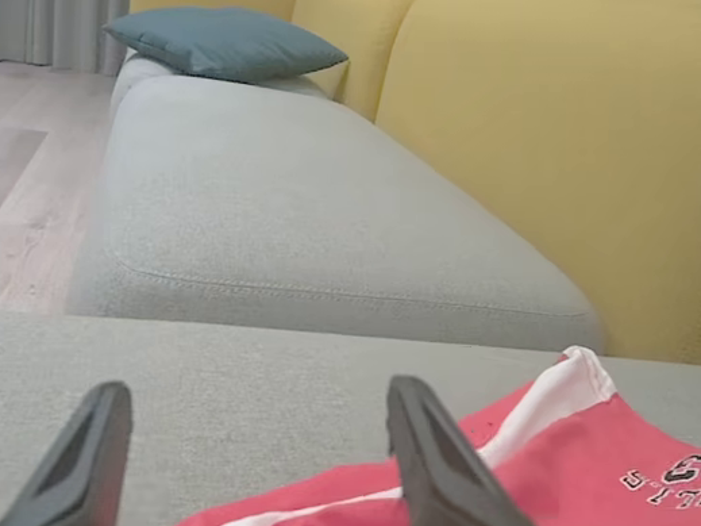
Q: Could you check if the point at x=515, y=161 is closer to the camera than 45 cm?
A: No.
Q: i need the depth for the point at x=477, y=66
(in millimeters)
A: 1219 mm.
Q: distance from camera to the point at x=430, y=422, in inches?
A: 3.7 in.
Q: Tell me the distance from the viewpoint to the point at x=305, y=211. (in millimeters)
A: 734 mm.
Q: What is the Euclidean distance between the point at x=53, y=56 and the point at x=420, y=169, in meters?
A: 2.949 m.
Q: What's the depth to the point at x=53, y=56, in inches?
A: 132.4 in.
